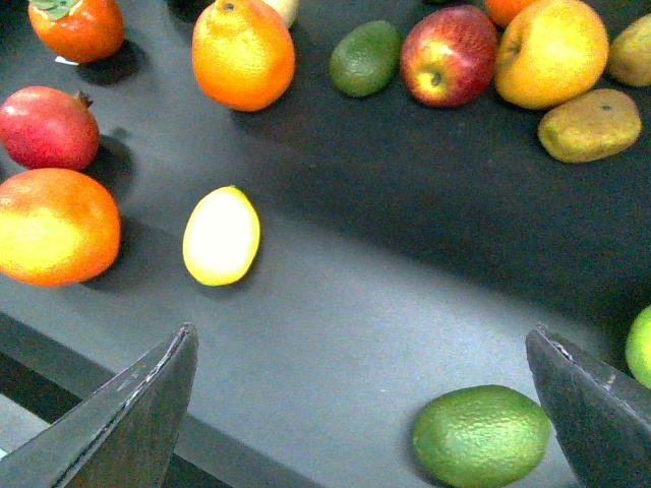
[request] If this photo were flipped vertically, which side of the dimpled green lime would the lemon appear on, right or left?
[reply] Left.
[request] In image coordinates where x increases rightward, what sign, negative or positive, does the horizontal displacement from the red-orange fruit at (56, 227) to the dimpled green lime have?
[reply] Positive.
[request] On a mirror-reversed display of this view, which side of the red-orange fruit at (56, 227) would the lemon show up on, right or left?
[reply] Left.
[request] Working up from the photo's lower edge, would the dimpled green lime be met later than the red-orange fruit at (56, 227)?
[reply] No.
